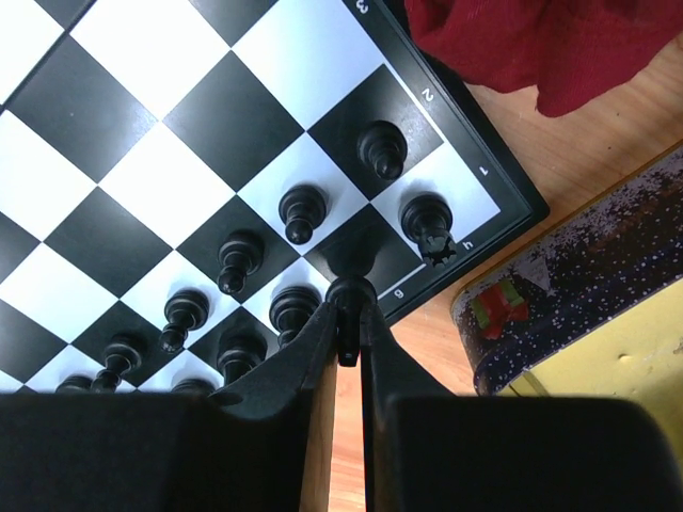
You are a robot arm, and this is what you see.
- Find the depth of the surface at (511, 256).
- 18.2cm.
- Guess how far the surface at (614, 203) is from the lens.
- 16.3cm.
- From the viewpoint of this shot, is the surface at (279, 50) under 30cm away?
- Yep.
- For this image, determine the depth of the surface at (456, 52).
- 12.0cm.
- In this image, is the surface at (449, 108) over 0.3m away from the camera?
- Nope.
